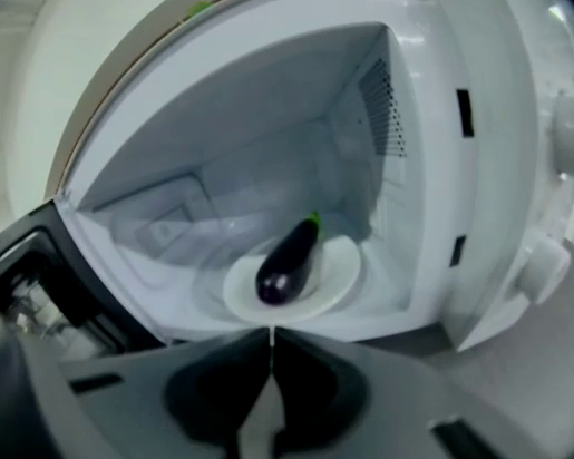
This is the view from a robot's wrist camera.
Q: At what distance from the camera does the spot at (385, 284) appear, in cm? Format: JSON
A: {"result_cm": 13.6}
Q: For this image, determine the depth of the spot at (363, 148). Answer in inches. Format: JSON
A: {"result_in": 5.6}
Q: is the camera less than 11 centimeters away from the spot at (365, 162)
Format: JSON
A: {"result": false}
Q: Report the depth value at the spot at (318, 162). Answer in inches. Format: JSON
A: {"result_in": 12.0}
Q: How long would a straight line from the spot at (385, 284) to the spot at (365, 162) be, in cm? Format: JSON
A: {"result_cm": 11.4}
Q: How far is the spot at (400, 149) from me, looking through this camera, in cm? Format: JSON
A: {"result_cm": 8.5}
